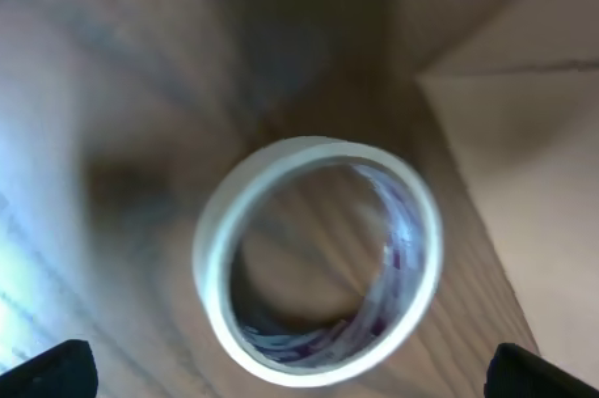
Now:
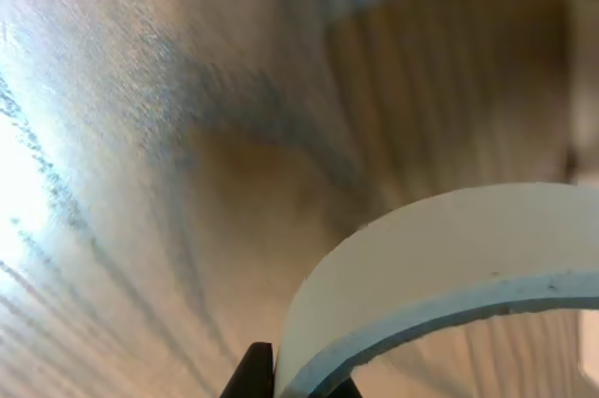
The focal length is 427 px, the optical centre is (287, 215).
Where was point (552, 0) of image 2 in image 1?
[409, 79]
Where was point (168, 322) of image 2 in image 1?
[166, 384]
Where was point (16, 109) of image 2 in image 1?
[25, 235]
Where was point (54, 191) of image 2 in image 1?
[59, 291]
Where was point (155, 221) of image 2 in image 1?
[141, 300]
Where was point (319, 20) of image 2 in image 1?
[237, 129]
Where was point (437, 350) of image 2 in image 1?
[408, 369]
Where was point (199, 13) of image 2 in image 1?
[149, 142]
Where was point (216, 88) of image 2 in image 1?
[171, 191]
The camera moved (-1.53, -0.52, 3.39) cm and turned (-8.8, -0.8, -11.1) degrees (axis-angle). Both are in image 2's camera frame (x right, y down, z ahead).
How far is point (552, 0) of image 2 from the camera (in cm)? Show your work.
Same point in image 1: (409, 79)
Lens distortion: small
Without the rotation = (409, 79) rotated by (8.8, 0.8, 11.1) degrees = (455, 31)
Shift in x = 455 - 552 = -97 px
Pixels from centre = 455 - 287 = 168 px
Depth = (focal length * move right - pixels from centre * move ahead) / shift = (427 * (-1.53) - 168 * 3.39) / (-97) = (-653.31 - 569.52) / (-97) = -1222.83 / (-97) = 12.6 cm
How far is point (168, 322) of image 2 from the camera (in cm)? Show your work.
Same point in image 1: (166, 384)
Lens distortion: small
Without the rotation = (166, 384) rotated by (8.8, 0.8, 11.1) degrees = (155, 288)
Shift in y = 288 - 322 = -34 px
Pixels from centre = 288 - 215 = 73 px
Depth = (focal length * move down - pixels from centre * move ahead) / shift = (427 * (-0.52) - 73 * 3.39) / (-34) = (-222.04 - 247.47) / (-34) = -469.51 / (-34) = 13.8 cm
